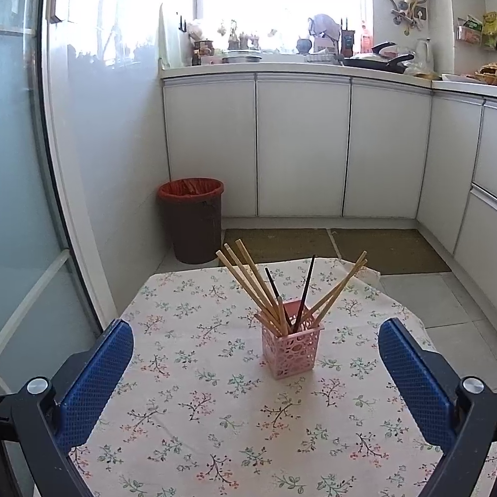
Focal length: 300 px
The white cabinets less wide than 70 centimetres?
yes
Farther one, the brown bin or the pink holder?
the brown bin
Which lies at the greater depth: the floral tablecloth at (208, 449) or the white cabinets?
the white cabinets
